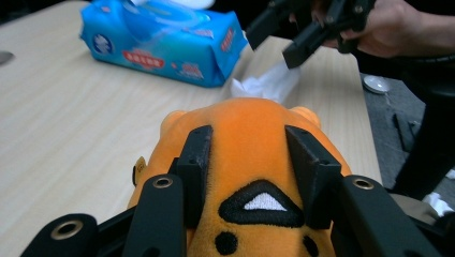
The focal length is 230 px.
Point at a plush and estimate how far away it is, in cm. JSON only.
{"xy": [251, 225], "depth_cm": 7.4}
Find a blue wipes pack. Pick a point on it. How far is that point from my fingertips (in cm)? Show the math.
Where the fingertips would meet: pixel (247, 144), depth ~ 11.4 cm
Blue wipes pack: pixel (177, 42), depth ~ 27.8 cm
Forward = object depth - fingertip depth = 27.8 - 11.4 = 16.4 cm
Right of the fingertips ~ -6.9 cm
Down from the fingertips ~ -11.1 cm
Straight-line distance = sqrt(forward**2 + right**2 + down**2) = sqrt(16.4**2 + (-6.9)**2 + (-11.1)**2) = 21.0 cm
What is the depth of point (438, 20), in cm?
25.0
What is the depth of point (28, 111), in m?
0.260
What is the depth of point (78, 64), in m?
0.331
